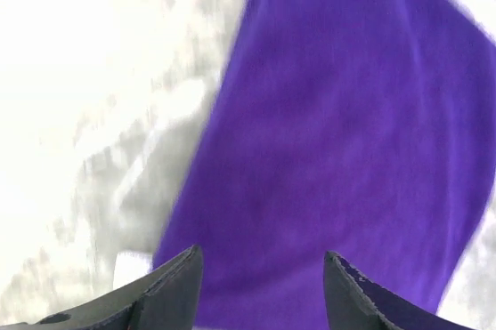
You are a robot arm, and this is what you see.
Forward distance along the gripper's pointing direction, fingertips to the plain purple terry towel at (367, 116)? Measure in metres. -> The plain purple terry towel at (367, 116): 0.141 metres.
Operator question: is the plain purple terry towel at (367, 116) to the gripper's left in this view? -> No.
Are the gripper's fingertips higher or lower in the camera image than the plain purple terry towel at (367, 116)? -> In the camera image, the gripper's fingertips appear lower than the plain purple terry towel at (367, 116).
